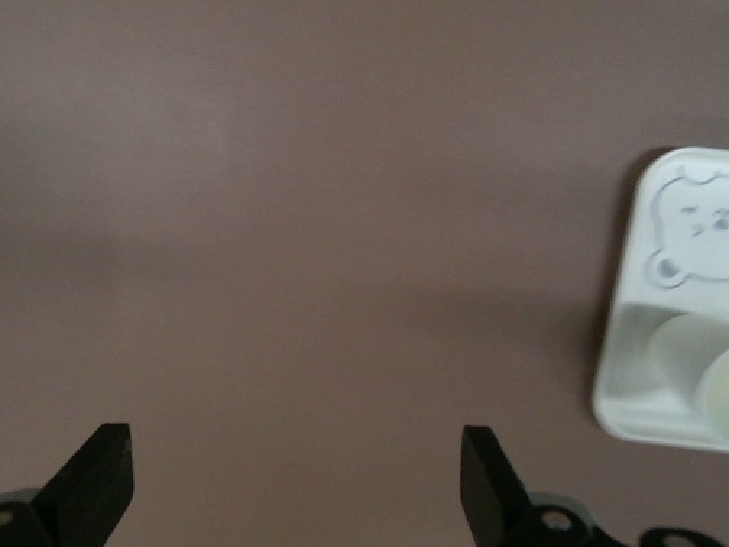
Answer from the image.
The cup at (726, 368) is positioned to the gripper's right.
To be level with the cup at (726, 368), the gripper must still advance 6.7 in.
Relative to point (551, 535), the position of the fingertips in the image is higher.
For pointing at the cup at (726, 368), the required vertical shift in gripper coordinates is down.
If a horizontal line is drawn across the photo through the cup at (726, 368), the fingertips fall below it.
